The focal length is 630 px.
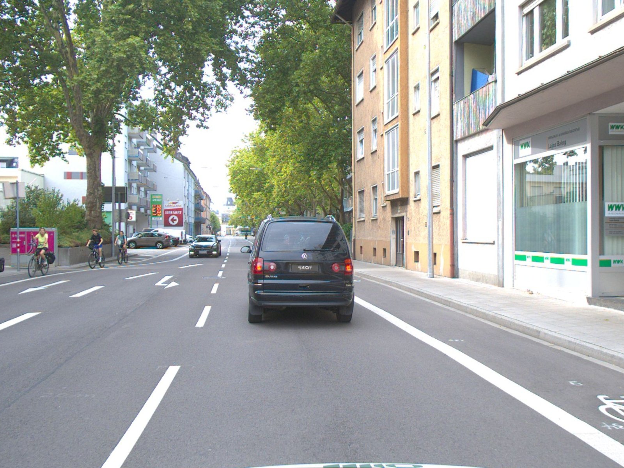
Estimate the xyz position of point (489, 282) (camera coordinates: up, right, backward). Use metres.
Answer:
(-1.21, 4.63, -16.26)

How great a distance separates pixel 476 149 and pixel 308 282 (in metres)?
9.33

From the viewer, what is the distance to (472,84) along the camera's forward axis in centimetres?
1847

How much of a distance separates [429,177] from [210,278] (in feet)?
25.4

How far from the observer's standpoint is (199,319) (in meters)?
11.1

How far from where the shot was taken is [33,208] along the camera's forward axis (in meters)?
41.7

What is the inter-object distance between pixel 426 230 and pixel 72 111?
31.6 m

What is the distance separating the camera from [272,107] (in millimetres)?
39191

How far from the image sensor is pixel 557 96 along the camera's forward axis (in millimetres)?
11459

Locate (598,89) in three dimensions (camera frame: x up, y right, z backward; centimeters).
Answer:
(244, 507, -1094)

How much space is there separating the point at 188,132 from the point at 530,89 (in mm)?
42979

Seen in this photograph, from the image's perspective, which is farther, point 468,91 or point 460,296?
point 468,91

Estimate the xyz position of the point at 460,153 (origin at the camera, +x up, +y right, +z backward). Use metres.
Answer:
(2.27, 4.37, -18.31)

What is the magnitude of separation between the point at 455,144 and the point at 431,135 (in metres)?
2.26

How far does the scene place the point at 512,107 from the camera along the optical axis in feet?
42.2

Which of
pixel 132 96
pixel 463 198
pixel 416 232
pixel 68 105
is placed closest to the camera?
pixel 463 198

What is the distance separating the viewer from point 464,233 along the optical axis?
1812 cm

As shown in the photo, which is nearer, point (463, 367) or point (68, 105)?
point (463, 367)

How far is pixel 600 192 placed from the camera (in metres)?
11.4

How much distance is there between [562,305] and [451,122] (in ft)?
28.0

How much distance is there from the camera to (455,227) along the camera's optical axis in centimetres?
1853

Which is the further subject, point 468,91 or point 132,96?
point 132,96

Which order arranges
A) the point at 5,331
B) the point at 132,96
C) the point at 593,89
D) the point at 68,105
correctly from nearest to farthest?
the point at 5,331, the point at 593,89, the point at 68,105, the point at 132,96
